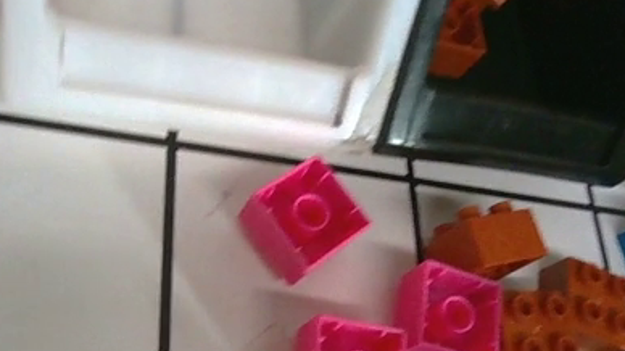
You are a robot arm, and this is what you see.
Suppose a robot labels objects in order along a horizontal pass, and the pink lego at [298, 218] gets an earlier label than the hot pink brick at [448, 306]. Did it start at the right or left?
Left.
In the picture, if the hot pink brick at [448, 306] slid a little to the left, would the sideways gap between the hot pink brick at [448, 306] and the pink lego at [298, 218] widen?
No.
